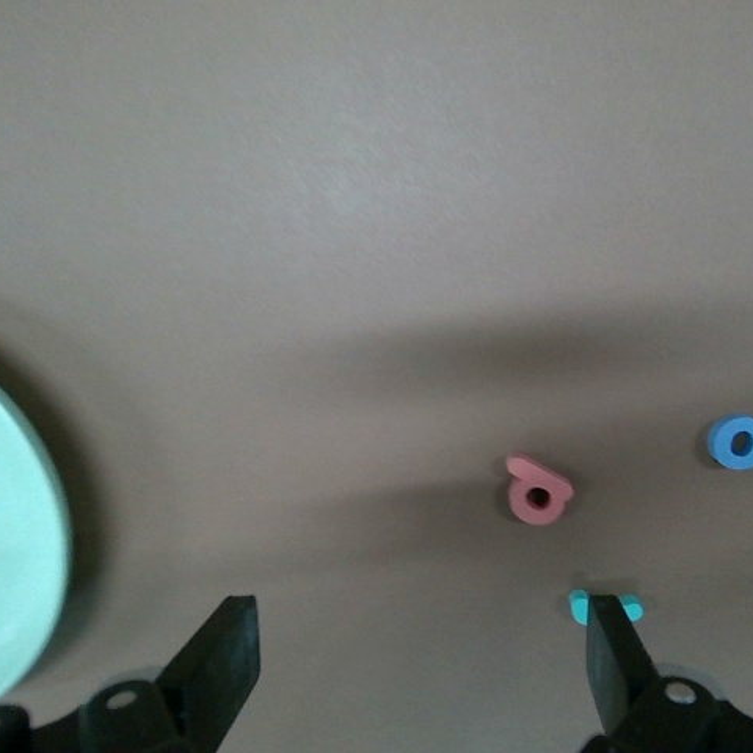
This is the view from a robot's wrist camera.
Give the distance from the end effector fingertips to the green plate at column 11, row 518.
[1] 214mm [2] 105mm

[1] 214mm

